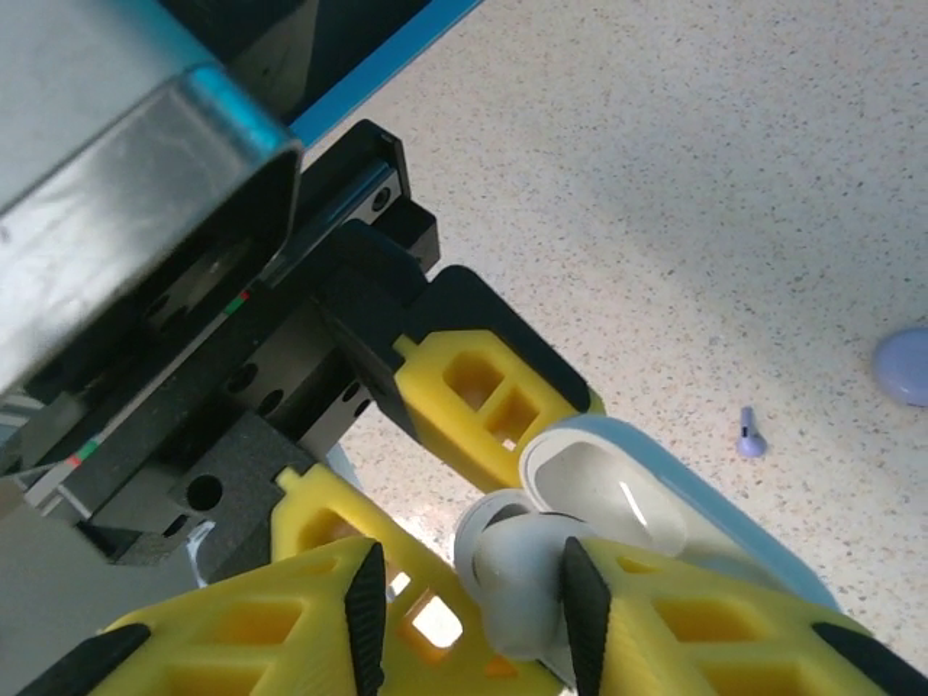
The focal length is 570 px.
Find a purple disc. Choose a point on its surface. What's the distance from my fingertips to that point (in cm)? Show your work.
Where the fingertips would meet: pixel (474, 564), depth ≈ 9.3 cm
Purple disc: pixel (901, 358), depth ≈ 34.0 cm
Forward = object depth − fingertip depth = 34.0 − 9.3 = 24.7 cm
Right of the fingertips ≈ 26.2 cm
Down from the fingertips ≈ -3.2 cm
Distance = √(forward² + right² + down²) = √(24.7² + 26.2² + (-3.2)²) = 36.1 cm
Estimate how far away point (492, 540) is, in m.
0.094
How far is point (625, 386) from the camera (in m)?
0.414
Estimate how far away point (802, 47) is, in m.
0.458
